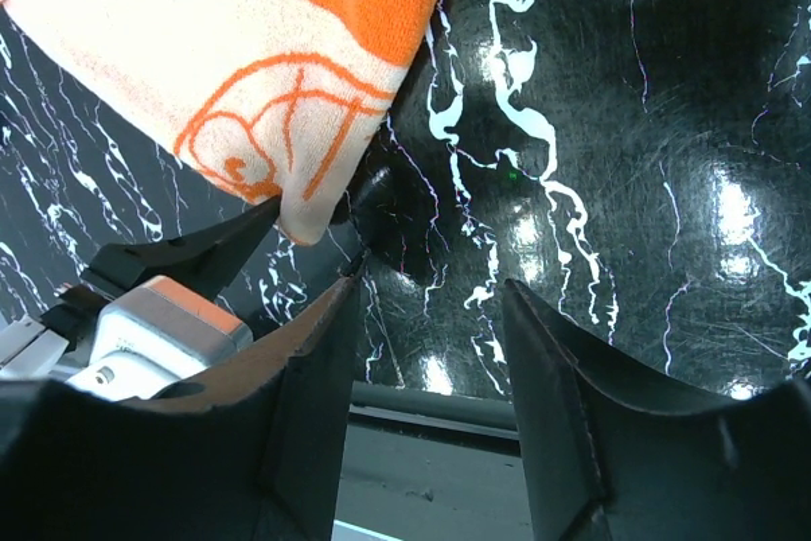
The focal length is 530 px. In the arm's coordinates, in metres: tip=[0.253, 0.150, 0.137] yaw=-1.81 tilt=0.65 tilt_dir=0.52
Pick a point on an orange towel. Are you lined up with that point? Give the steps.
Orange towel: pixel (249, 26)
Going straight down, the gripper lands at: (555, 167)
Offset right in the picture: about -0.158 m
Offset up in the picture: about 0.062 m
Picture right, in the arm's axes = (cos(yaw), sin(yaw)) = (cos(-1.81), sin(-1.81)) = (-0.237, -0.972)
Picture up, in the arm's axes = (-sin(yaw), cos(yaw)) = (0.972, -0.237)
Move = offset right * picture right + offset up * picture up = -0.158 * (-0.237, -0.972) + 0.062 * (0.972, -0.237) = (0.098, 0.139) m
Goal = tip + move = (0.253, 0.150) + (0.098, 0.139) = (0.351, 0.289) m
Distance to move = sqrt(0.098^2 + 0.139^2) = 0.170 m
Lined up (within 0.02 m)? 0.170 >= 0.02, so no
